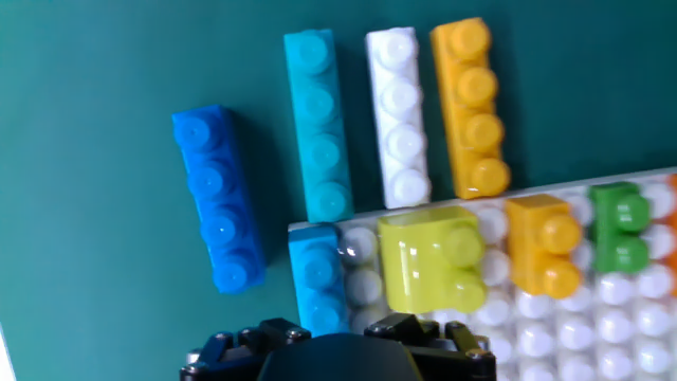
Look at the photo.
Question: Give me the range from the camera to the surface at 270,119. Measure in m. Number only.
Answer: 0.353

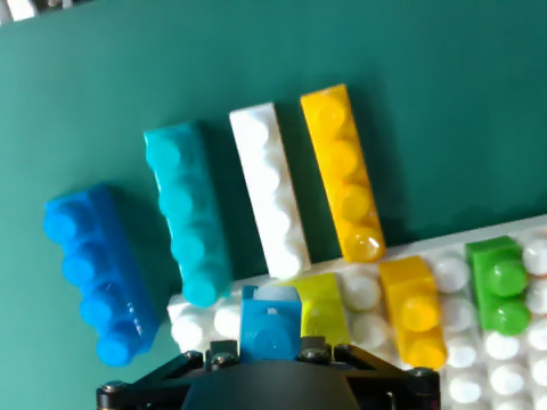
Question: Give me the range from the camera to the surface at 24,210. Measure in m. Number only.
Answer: 0.397

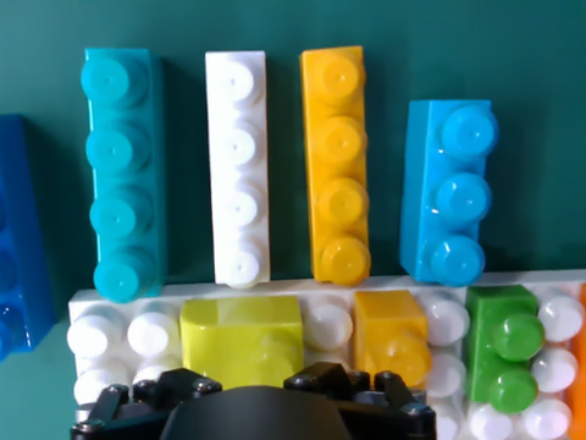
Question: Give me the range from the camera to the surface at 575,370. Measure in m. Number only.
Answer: 0.316

